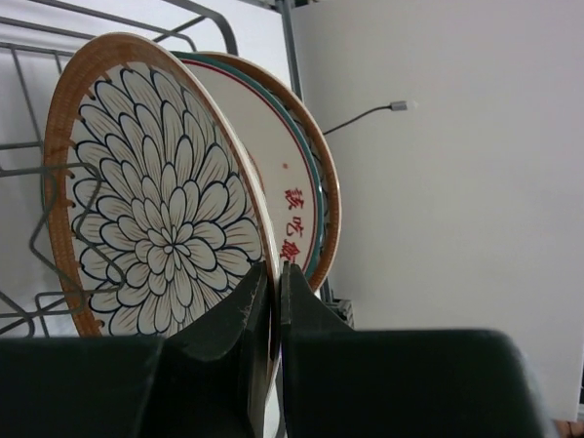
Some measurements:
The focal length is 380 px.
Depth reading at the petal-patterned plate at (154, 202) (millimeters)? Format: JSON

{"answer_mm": 203}

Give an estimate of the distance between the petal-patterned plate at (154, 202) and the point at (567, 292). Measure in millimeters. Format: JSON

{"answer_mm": 942}

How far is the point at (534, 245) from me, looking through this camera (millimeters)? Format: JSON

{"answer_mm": 825}

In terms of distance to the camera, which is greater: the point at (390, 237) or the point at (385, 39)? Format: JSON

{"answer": "point at (390, 237)"}

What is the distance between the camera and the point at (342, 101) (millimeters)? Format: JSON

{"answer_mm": 891}

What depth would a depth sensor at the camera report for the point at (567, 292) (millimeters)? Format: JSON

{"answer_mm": 830}

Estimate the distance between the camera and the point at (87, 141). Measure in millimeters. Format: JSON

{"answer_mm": 219}

